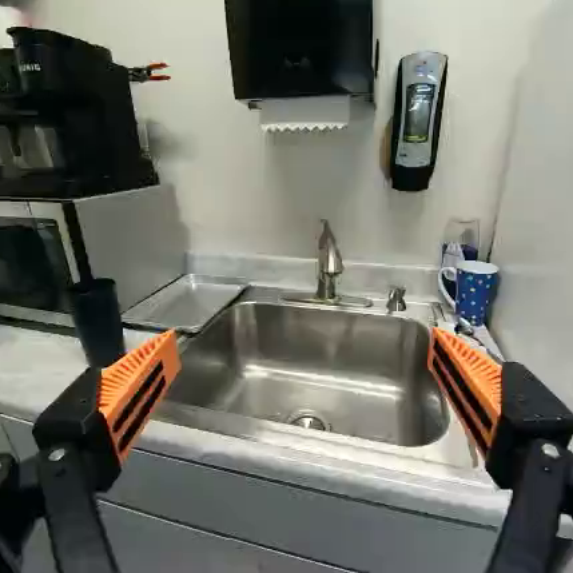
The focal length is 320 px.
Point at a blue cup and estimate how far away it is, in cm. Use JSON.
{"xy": [477, 278], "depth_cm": 73.2}
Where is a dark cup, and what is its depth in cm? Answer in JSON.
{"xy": [96, 318], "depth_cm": 59.9}
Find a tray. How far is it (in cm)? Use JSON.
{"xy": [183, 306], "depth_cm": 85.1}
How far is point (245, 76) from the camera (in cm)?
66.4
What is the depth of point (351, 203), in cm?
92.9
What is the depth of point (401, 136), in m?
0.758
